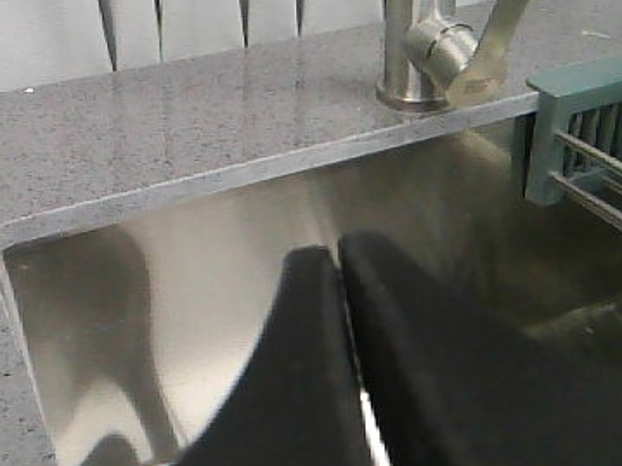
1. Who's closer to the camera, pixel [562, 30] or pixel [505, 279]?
pixel [505, 279]
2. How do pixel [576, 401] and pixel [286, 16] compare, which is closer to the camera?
pixel [576, 401]
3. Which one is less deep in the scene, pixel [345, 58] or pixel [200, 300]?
pixel [200, 300]
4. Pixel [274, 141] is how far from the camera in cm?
55.6 cm
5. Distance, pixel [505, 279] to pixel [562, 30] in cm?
24.9 cm
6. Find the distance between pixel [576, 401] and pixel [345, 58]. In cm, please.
60.5 cm
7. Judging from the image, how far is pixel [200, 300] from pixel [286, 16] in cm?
26.1 cm
